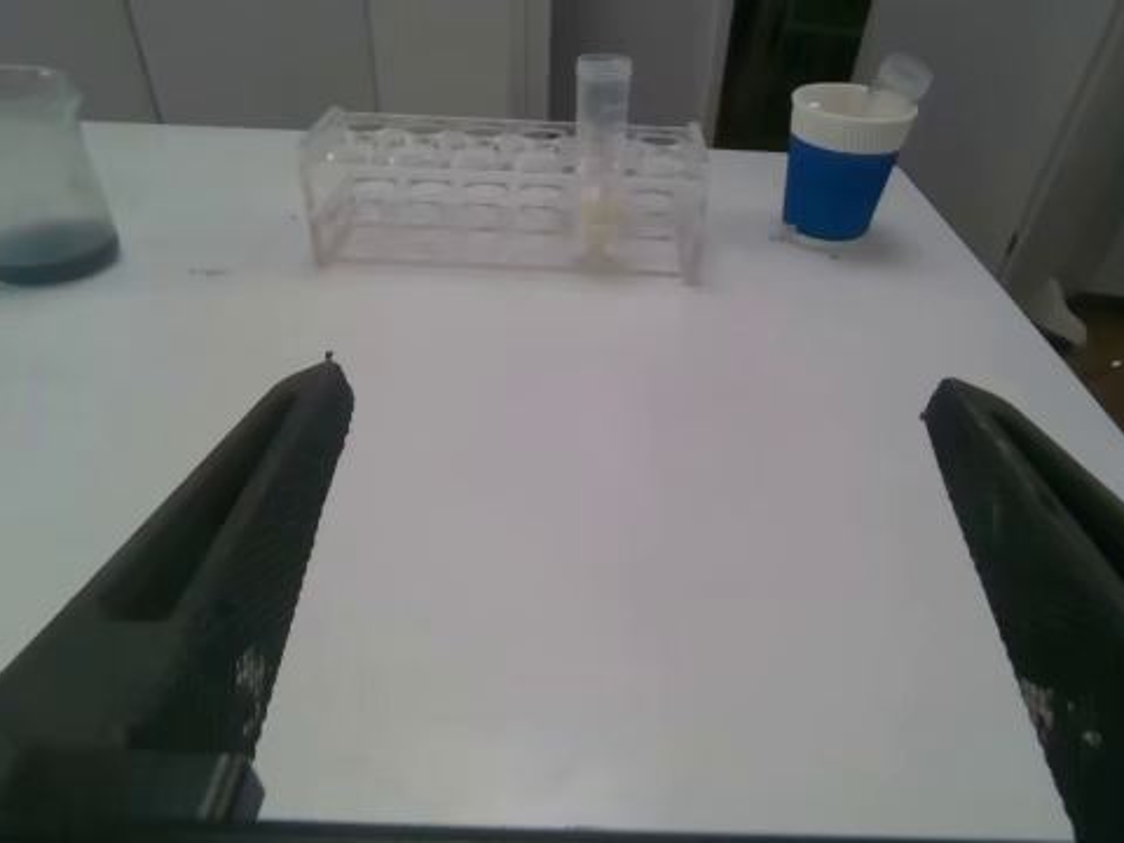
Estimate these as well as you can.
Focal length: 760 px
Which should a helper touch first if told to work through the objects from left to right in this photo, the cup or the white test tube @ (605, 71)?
the white test tube
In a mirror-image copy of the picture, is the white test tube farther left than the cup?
no
